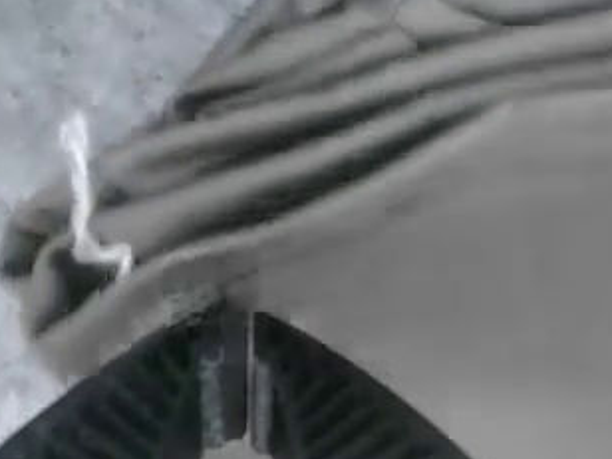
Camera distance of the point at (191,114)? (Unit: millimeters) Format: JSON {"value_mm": 142}
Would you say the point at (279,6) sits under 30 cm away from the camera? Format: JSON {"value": true}
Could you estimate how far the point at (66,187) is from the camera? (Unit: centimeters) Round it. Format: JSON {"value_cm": 15}
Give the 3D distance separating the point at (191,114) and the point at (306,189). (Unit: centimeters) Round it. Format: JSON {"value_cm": 2}
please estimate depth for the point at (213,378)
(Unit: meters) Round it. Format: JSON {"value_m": 0.12}
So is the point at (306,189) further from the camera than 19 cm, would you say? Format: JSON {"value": false}
